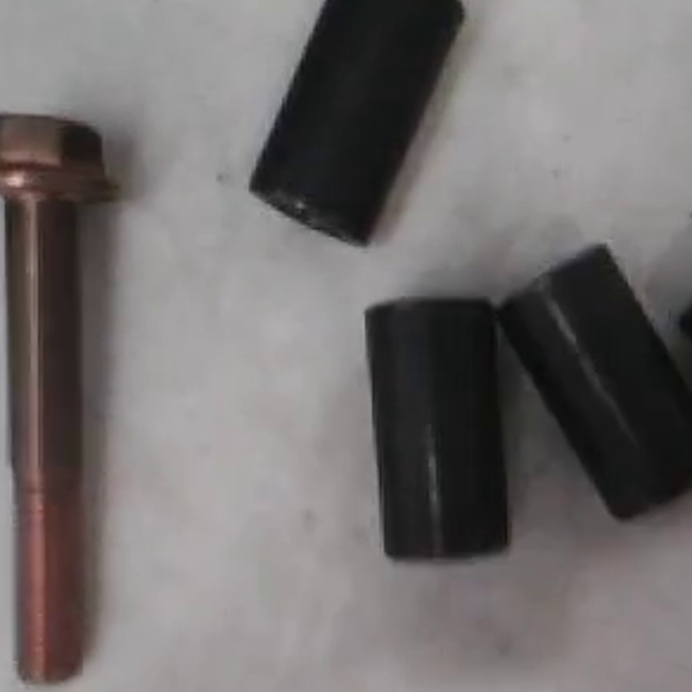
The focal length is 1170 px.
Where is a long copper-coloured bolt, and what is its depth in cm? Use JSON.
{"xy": [41, 162], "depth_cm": 15.8}
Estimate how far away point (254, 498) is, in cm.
17.4
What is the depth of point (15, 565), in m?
0.169
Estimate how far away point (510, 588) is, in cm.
17.7
